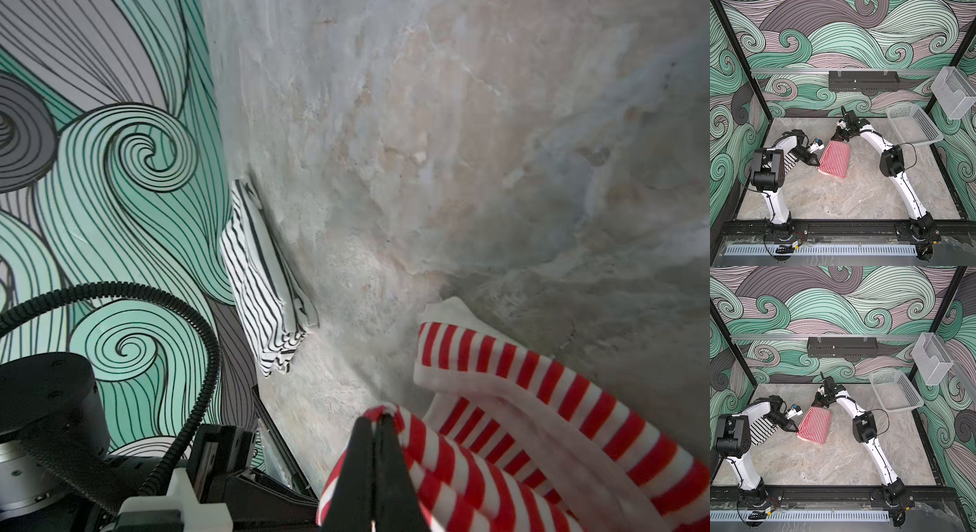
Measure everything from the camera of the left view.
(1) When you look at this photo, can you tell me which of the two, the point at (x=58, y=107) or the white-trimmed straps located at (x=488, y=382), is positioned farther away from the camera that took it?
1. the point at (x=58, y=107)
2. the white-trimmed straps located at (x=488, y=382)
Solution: 1
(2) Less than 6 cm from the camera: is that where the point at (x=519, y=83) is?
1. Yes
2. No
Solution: 2
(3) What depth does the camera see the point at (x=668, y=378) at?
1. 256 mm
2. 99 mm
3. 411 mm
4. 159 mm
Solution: 2
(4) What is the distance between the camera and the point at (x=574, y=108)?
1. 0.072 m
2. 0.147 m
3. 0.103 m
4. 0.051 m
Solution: 3
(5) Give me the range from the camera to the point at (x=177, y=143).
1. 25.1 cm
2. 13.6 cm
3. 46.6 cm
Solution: 3
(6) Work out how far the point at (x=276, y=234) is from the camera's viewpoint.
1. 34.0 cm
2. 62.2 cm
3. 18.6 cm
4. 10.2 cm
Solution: 1
